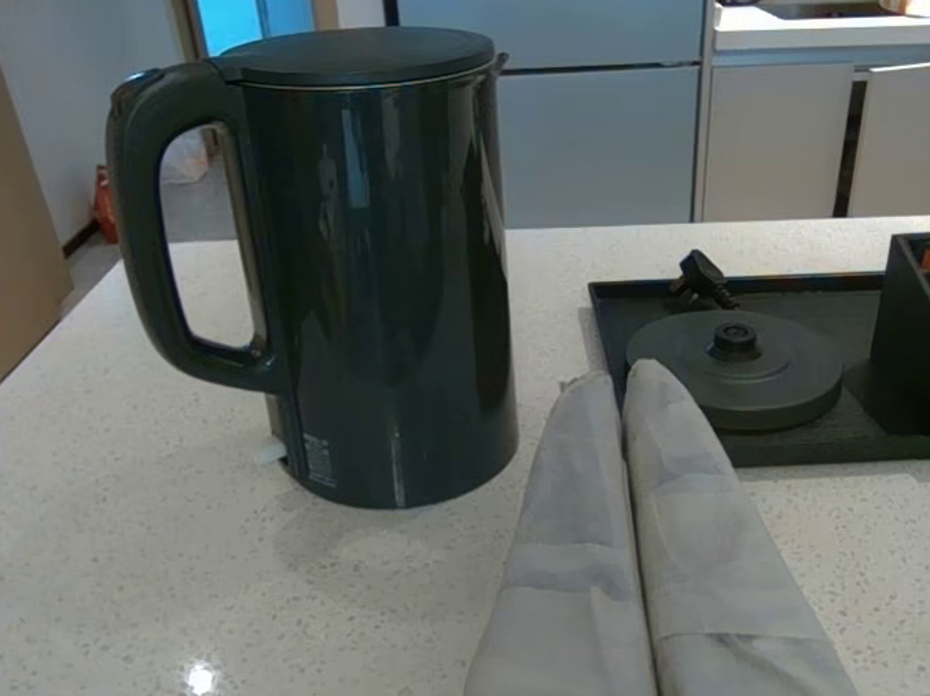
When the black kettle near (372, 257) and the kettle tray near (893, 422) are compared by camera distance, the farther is the kettle tray.
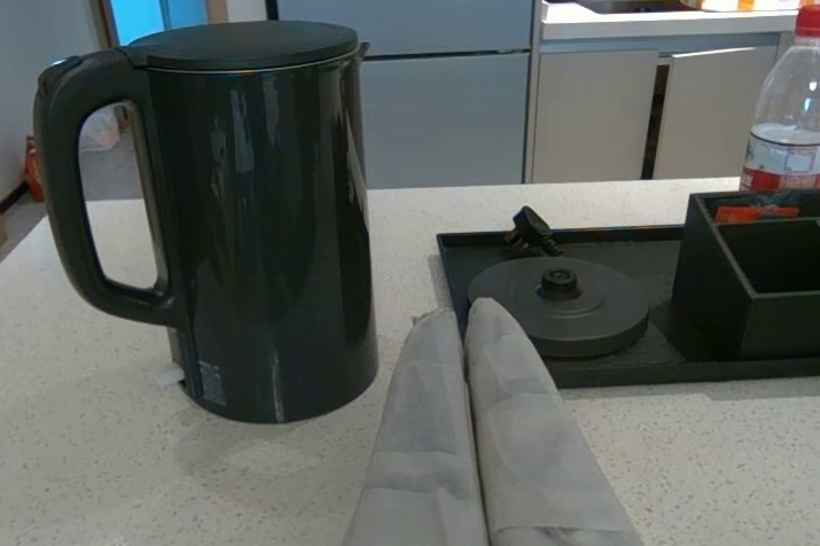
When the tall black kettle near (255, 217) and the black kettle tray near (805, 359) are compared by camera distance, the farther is the black kettle tray.
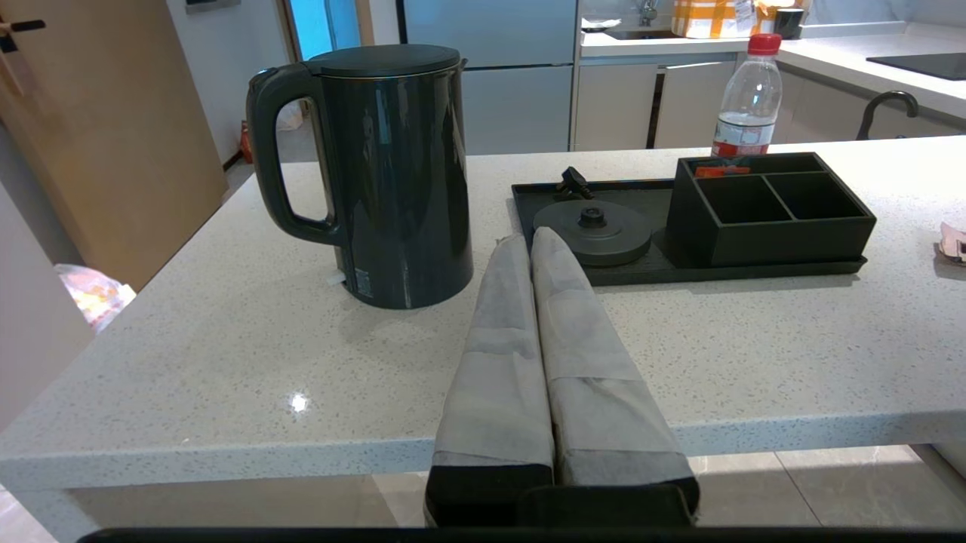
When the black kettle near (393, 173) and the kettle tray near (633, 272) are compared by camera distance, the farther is the kettle tray.
